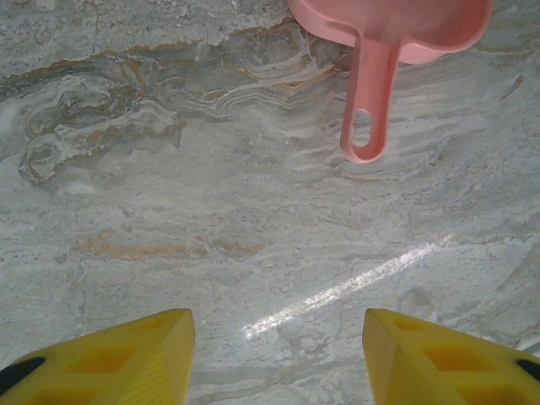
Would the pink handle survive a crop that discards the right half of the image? No.
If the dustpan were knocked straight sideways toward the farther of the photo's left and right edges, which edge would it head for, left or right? Left.
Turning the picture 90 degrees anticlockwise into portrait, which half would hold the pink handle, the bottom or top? Top.
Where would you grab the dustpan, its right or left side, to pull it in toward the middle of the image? Left.
